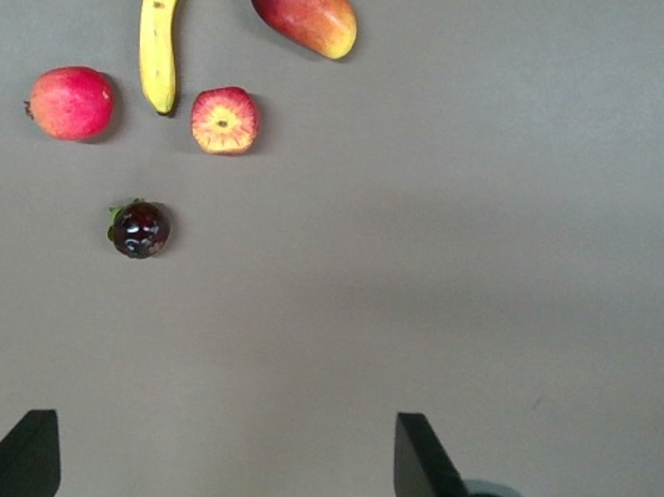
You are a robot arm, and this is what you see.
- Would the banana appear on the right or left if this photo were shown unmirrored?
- left
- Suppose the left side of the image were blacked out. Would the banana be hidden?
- yes
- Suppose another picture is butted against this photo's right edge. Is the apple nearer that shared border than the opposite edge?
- no
